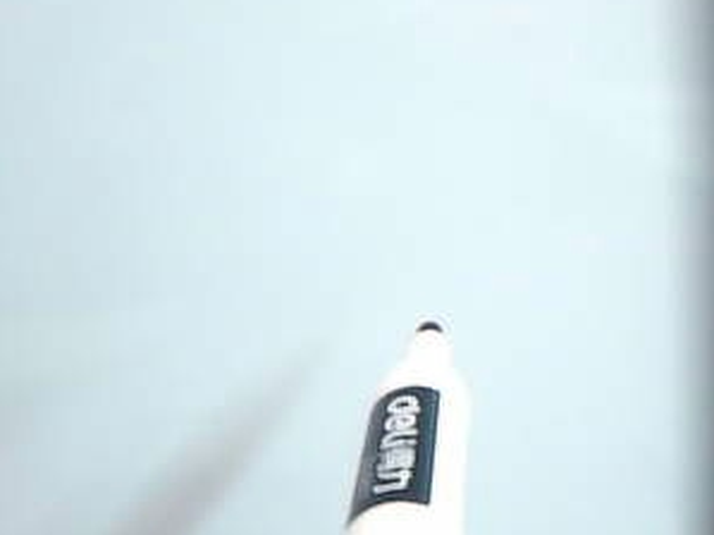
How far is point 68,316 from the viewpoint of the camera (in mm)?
231

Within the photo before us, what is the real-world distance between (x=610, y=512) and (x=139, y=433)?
10.9 cm

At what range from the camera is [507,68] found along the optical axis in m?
0.219

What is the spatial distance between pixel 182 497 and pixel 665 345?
0.113 meters

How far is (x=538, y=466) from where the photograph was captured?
0.810 feet

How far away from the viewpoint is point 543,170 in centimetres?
22.5

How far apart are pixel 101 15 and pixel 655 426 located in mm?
148

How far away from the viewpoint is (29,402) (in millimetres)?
236

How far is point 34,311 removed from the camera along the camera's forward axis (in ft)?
0.755

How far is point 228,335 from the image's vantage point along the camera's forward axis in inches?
9.20

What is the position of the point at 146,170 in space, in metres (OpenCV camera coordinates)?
(-0.041, -0.019, 0.222)

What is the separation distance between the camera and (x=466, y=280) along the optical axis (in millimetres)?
232

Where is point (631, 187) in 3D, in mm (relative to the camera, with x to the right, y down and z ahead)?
(58, -17, 227)

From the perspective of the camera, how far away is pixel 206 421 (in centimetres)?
23.9

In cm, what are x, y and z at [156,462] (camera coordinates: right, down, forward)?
(-4.3, 4.2, 24.2)

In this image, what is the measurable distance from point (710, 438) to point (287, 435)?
0.098 m

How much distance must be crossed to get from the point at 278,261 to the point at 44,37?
0.062 meters
